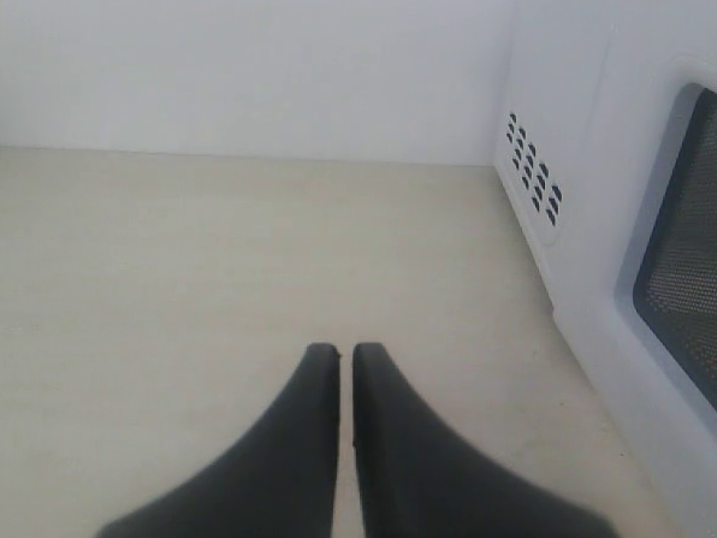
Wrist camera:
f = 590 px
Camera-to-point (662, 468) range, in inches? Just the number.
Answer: 11.8
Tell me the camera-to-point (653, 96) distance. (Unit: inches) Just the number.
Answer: 11.6
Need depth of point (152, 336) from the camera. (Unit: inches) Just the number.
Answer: 15.5
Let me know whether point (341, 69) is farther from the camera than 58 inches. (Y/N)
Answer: N.
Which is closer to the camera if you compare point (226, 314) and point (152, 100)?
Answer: point (226, 314)
